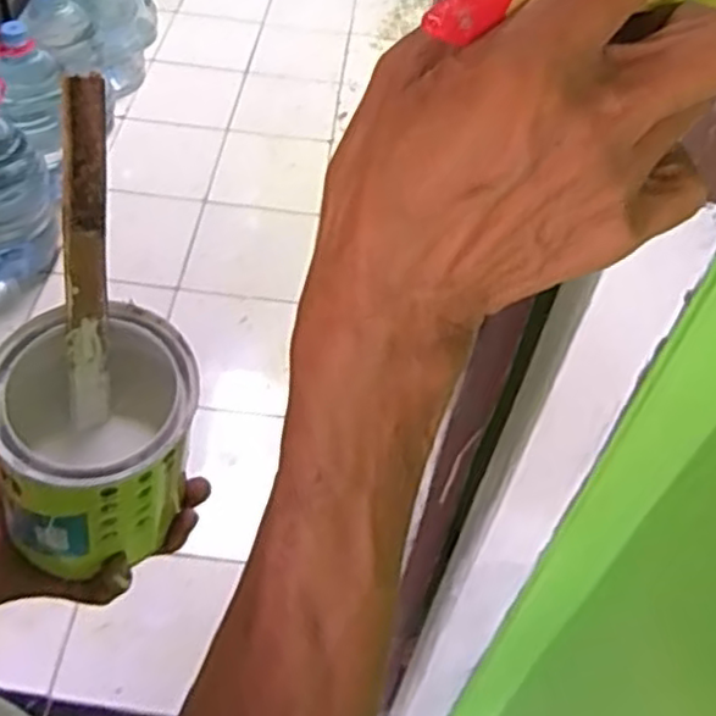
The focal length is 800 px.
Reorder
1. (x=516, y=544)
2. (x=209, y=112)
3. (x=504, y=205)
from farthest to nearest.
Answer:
(x=209, y=112) → (x=516, y=544) → (x=504, y=205)

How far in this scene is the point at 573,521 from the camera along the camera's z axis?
61.1 centimetres

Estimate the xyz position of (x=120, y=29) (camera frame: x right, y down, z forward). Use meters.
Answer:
(-0.731, -1.011, 2.290)

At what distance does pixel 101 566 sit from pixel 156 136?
6.935 feet

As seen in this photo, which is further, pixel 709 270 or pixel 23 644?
pixel 23 644

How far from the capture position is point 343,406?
240mm

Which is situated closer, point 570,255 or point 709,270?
point 570,255

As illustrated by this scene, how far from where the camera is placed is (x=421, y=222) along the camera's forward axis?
0.712ft

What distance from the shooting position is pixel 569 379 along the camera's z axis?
0.493 metres

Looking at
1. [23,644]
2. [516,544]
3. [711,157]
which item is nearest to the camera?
[711,157]

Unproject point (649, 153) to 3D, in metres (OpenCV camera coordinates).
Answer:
(0.083, -0.059, 0.219)

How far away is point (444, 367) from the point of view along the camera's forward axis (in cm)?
24.4

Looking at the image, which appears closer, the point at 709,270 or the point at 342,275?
the point at 342,275

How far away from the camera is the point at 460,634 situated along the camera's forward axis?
805 millimetres

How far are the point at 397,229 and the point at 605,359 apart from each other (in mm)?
282

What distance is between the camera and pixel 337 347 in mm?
234

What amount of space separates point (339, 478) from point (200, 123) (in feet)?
7.492

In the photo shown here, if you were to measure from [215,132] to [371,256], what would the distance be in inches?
88.72

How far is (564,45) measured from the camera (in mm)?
191

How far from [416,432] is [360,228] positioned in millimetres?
68

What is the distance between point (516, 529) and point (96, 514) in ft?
1.086

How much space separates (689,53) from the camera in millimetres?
200

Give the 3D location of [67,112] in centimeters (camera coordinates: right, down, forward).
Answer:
(-15.2, -12.9, 39.7)
